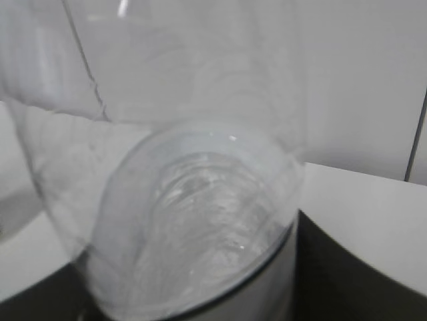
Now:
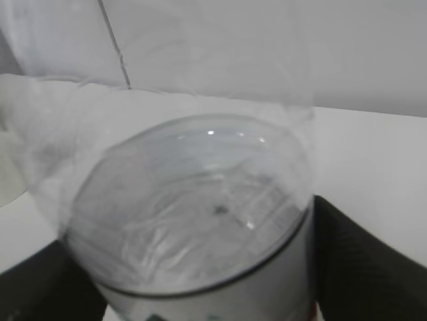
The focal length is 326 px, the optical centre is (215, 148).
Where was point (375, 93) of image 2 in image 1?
[333, 154]
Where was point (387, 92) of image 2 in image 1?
[343, 154]
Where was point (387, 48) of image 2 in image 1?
[343, 119]
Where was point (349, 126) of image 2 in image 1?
[309, 187]
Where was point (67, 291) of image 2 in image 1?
on the gripper
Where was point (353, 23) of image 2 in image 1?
[313, 95]
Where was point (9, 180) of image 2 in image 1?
out of view
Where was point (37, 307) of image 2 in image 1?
on the gripper
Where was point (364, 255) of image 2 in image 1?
on the gripper
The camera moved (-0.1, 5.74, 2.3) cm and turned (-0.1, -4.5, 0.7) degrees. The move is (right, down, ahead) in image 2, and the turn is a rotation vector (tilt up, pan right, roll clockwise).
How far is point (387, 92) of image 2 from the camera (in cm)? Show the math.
Same point in image 1: (343, 154)
Lens distortion: small
Corrected for the turn = (343, 154) rotated by (0.1, 4.5, -0.7) degrees = (374, 152)
Disparity in y = 152 − 92 = 60 px
Pixels from centre = 152 − 148 = 4 px
Depth = (focal length × move down − pixels from centre × move ahead) ÷ disparity = (326 × 5.74 − 4 × 2.3) ÷ 60 = (1871.24 − 9.2) ÷ 60 = 1862.04 ÷ 60 = 31.0 cm
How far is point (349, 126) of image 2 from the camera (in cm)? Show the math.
Same point in image 1: (309, 187)
Lens distortion: small
Corrected for the turn = (309, 187) rotated by (0.1, 4.5, -0.7) degrees = (338, 186)
Disparity in y = 186 − 126 = 60 px
Pixels from centre = 186 − 148 = 38 px
Depth = (focal length × move down − pixels from centre × move ahead) ÷ disparity = (326 × 5.74 − 38 × 2.3) ÷ 60 = (1871.24 − 87.4) ÷ 60 = 1783.84 ÷ 60 = 29.7 cm
